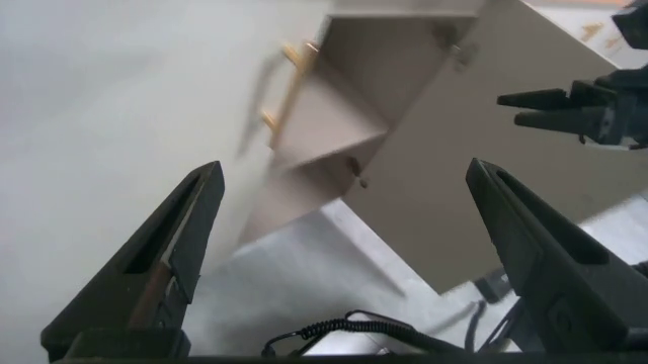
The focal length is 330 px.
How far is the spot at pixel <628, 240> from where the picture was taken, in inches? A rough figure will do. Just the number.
68
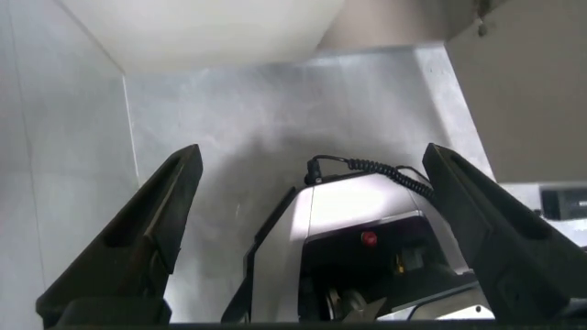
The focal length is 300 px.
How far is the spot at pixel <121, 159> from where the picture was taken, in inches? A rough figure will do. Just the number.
24
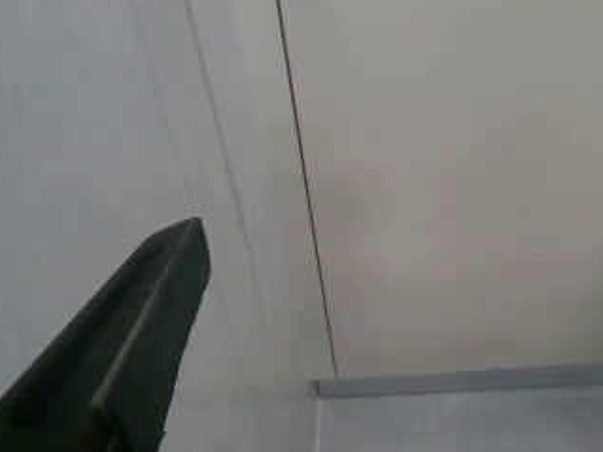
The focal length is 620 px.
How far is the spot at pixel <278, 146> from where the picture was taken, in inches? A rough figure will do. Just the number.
22
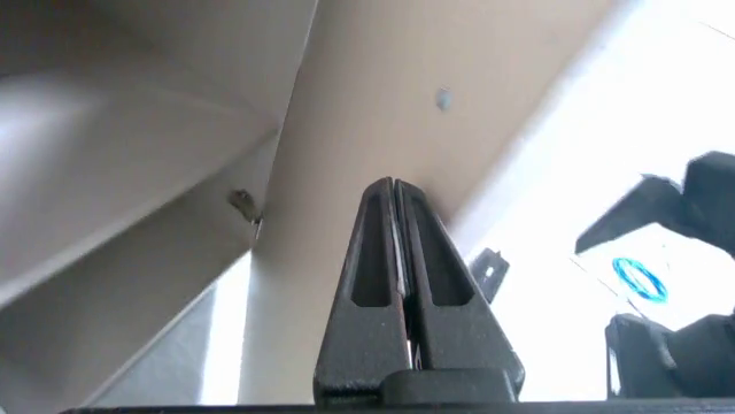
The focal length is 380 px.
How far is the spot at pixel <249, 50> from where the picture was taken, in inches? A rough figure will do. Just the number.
18
